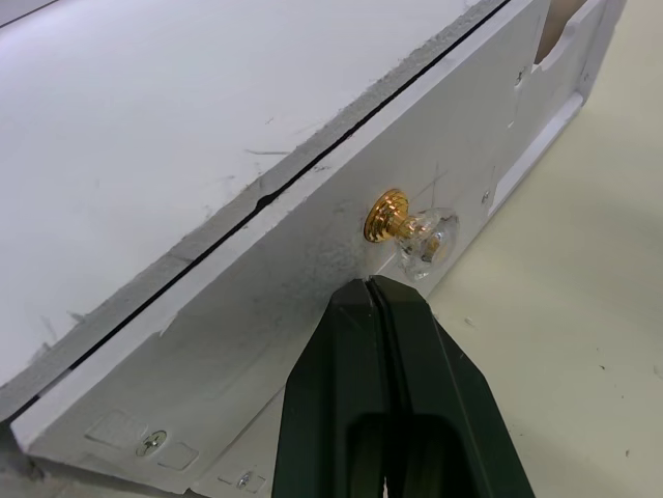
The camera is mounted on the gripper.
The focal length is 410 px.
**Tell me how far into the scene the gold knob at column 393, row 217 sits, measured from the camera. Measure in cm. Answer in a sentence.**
Seen from the camera, the gold knob at column 393, row 217 lies at a depth of 8.8 centimetres.

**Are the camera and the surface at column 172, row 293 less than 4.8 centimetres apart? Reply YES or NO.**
NO.

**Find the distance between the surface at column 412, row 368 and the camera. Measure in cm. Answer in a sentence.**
Along the camera's viewing axis, the surface at column 412, row 368 is 6.4 centimetres out.

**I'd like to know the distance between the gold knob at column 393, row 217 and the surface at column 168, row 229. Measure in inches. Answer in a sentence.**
The straight-line distance between the gold knob at column 393, row 217 and the surface at column 168, row 229 is 1.8 inches.

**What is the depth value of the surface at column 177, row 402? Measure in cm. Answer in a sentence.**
The camera is separated from the surface at column 177, row 402 by 7.1 centimetres.

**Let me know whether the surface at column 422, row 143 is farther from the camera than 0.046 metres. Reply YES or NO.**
YES.

